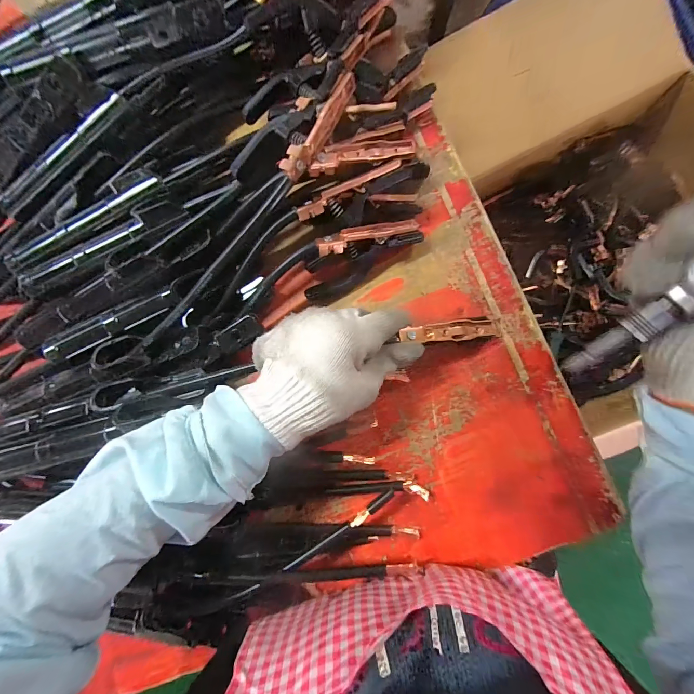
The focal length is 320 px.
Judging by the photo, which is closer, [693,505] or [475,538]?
[693,505]

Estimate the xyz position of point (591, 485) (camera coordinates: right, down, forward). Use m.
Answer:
(0.213, 0.120, 0.282)

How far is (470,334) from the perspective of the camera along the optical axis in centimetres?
28.0

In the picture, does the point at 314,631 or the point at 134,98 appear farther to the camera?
the point at 134,98

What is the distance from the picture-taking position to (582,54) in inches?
14.91

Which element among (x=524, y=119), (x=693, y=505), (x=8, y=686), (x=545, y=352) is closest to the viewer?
(x=8, y=686)

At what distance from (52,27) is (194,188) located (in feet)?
0.533

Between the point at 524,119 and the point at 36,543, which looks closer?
the point at 36,543

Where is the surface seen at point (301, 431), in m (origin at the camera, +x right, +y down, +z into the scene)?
(-0.031, 0.057, 0.218)

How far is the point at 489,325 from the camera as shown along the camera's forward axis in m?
0.288

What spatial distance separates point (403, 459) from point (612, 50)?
0.521 metres

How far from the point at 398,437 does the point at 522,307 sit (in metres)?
0.167

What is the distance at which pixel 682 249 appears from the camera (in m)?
0.181

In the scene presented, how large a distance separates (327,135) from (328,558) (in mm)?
369

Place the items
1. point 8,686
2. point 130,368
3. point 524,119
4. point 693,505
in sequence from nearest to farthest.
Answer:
point 8,686, point 693,505, point 130,368, point 524,119

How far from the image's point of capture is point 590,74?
387 mm

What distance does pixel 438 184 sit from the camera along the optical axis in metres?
0.317

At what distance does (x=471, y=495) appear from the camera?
0.962 ft

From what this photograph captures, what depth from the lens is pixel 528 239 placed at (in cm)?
56.0

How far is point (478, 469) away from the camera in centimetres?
29.4

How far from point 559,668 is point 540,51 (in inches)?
22.67

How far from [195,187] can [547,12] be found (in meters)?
0.441

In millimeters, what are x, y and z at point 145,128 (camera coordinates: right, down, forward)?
(-185, -201, 298)
